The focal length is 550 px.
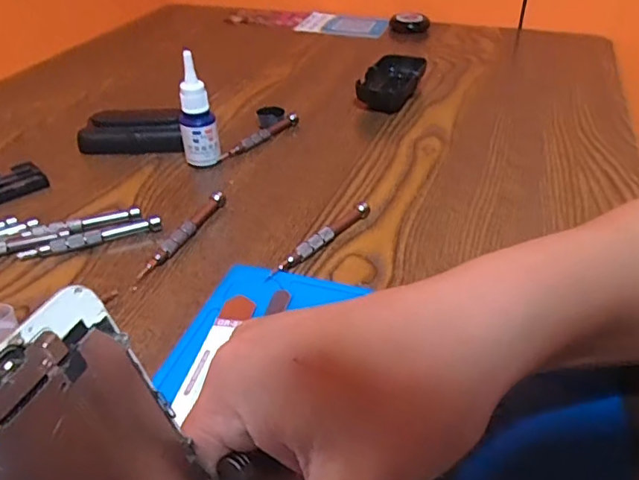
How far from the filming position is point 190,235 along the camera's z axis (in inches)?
15.35

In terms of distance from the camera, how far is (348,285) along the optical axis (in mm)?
347

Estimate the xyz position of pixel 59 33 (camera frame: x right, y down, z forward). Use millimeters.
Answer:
(-557, -442, 1171)

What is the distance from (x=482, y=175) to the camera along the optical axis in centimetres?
45.9

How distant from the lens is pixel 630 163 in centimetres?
47.2

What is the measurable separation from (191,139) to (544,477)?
354mm

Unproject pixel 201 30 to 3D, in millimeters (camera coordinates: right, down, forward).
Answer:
(-177, -314, 819)

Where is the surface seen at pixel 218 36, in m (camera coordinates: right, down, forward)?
(-0.151, -0.303, 0.818)

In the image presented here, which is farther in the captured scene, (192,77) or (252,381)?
(192,77)

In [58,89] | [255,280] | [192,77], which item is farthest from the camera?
[58,89]

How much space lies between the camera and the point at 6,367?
126 millimetres

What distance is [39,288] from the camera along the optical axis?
1.156ft

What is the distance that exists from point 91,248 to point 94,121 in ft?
0.547

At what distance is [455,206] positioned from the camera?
424 millimetres

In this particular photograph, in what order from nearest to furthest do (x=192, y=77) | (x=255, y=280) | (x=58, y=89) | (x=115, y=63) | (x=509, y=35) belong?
1. (x=255, y=280)
2. (x=192, y=77)
3. (x=58, y=89)
4. (x=115, y=63)
5. (x=509, y=35)

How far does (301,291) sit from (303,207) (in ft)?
0.326

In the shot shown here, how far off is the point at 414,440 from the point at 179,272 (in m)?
0.234

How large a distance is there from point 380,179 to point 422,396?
30.1 centimetres

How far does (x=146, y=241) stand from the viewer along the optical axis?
396 mm

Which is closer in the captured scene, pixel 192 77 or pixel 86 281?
pixel 86 281

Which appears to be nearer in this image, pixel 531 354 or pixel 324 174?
pixel 531 354

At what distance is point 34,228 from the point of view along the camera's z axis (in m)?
0.394

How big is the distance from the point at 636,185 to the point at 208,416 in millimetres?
412
